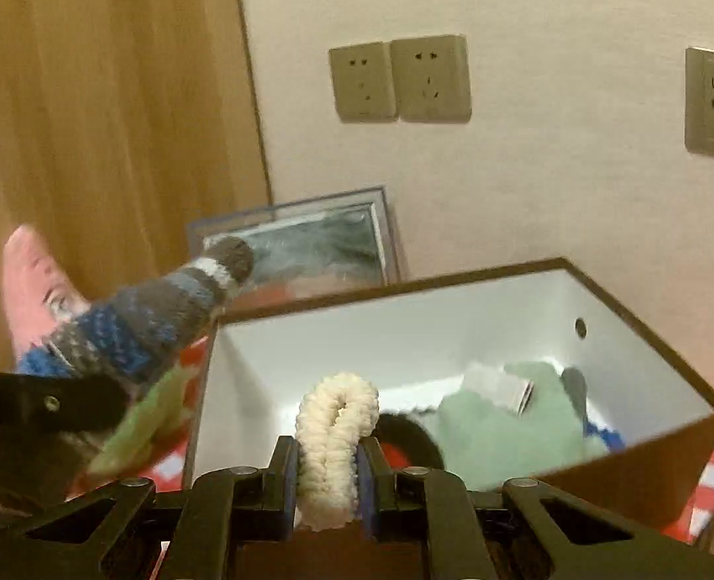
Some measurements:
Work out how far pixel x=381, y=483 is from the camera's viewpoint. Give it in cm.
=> It's about 10.4 centimeters away.
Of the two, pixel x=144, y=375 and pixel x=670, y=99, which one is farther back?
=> Pixel x=670, y=99 sits farther back.
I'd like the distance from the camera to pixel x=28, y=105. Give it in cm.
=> It's 38.6 centimeters away.
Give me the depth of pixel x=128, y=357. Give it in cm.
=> Its depth is about 16.2 centimeters.
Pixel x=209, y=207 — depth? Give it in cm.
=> Approximately 60.2 centimeters.
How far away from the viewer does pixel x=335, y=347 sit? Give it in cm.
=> Roughly 45.6 centimeters from the viewpoint.
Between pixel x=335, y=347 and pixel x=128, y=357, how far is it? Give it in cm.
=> Around 30.3 centimeters.
